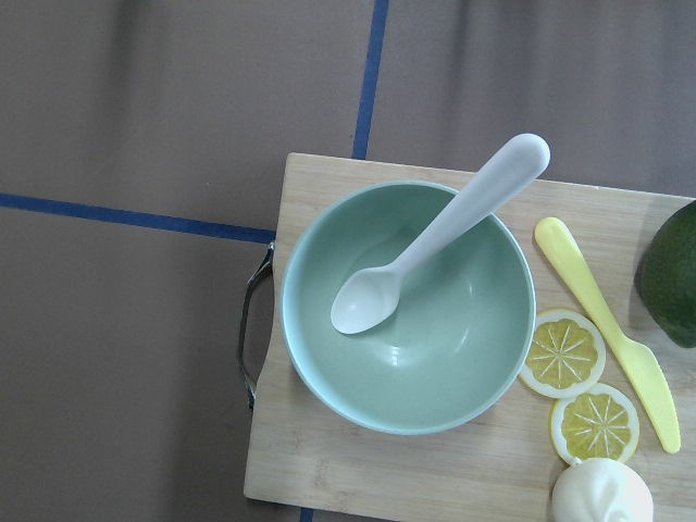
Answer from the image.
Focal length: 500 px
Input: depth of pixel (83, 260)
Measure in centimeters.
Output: About 37.0 cm.
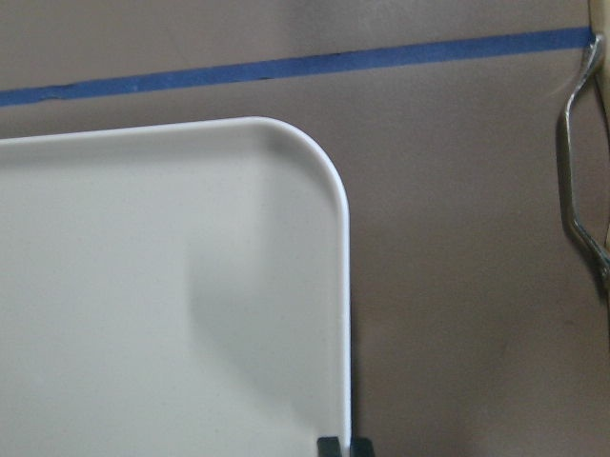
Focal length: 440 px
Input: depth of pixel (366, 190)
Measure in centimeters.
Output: About 23.7 cm.
